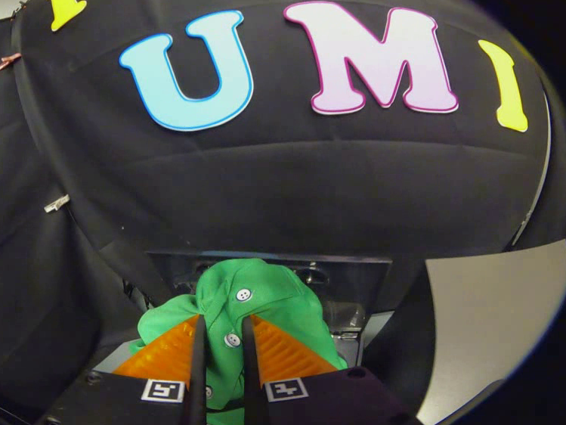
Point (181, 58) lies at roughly 17.2 in from the camera.
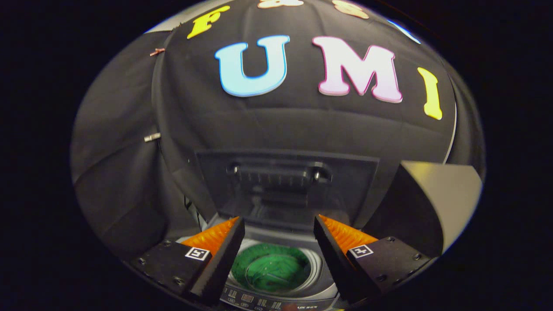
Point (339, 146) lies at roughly 21.0 in from the camera.
